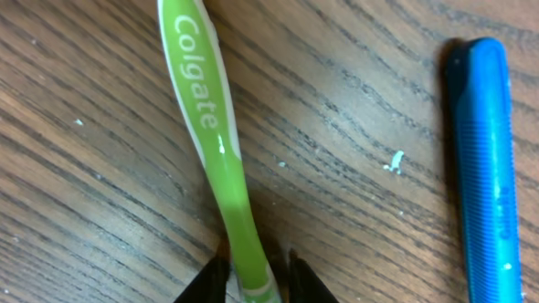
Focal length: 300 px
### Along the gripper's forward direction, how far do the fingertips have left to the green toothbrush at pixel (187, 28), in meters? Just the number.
0.008

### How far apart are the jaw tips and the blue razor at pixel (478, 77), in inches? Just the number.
3.2

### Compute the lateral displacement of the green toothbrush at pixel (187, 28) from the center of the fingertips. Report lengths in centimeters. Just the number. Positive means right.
-1.6

